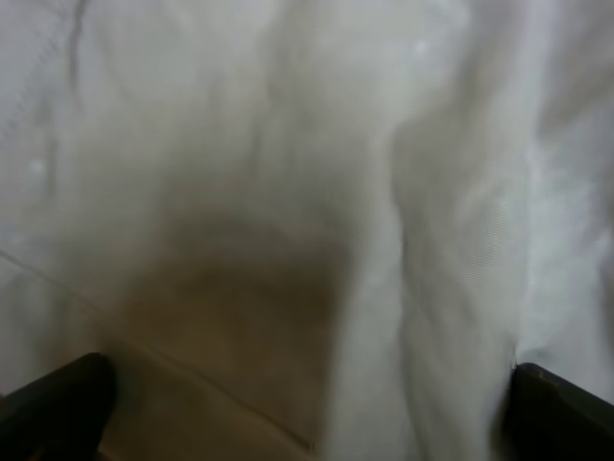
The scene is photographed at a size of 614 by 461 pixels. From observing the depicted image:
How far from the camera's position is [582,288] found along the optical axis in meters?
0.11

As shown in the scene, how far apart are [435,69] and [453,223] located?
0.04 metres

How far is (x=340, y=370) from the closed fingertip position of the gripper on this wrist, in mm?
12

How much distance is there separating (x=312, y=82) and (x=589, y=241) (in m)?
0.09

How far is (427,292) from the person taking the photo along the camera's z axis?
0.11 metres

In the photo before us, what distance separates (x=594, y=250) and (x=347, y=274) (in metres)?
0.07

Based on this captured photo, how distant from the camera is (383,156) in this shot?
0.11 m

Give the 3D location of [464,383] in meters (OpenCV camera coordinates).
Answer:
(0.038, 0.037, 0.099)

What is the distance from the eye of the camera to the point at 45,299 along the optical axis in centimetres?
10.4

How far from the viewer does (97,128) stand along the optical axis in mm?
107

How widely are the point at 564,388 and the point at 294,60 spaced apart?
0.10 m

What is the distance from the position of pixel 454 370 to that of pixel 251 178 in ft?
0.23

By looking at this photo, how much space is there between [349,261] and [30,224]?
81 millimetres

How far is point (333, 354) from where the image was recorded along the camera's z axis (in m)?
0.10

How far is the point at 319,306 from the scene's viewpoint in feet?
0.35

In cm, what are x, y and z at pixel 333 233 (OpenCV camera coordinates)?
(0.7, 0.1, 10.8)

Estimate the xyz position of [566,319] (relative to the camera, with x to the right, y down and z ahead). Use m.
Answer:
(0.067, 0.023, 0.106)

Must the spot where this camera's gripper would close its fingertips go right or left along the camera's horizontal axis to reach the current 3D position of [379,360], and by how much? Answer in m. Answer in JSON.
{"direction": "right", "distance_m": 0.018}

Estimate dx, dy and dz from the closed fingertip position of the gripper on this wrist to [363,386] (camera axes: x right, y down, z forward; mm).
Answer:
(14, 5, 8)

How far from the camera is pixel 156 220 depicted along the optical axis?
107mm

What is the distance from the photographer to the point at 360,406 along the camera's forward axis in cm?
10.3
